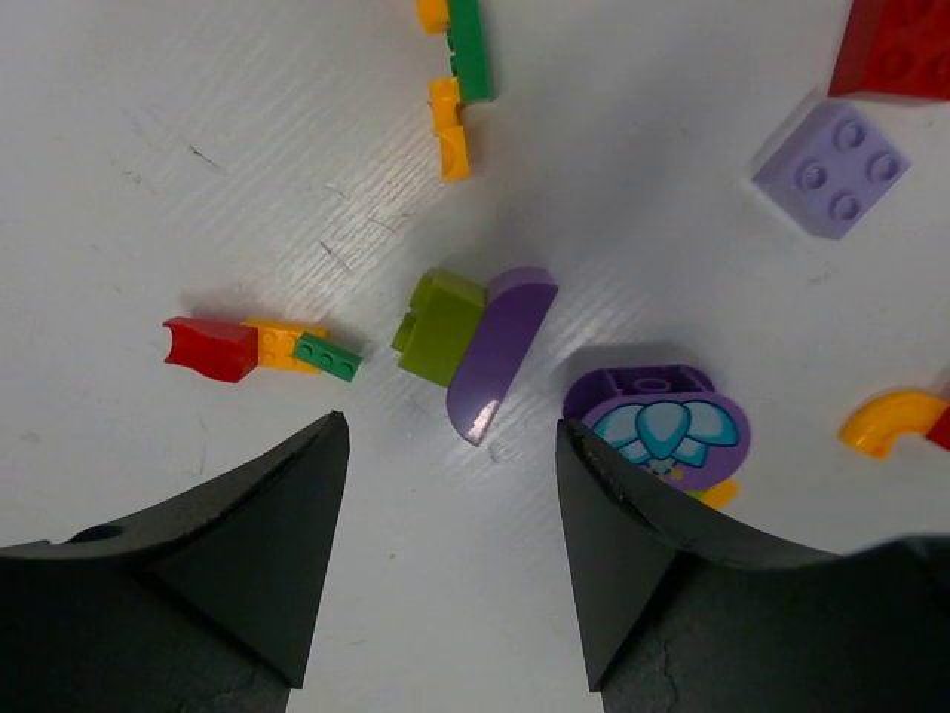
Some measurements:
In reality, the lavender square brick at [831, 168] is 0.040 meters wide.
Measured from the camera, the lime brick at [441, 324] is 0.193 meters away.
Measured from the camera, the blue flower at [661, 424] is 0.203 meters away.
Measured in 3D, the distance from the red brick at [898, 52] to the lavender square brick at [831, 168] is 0.037 meters.
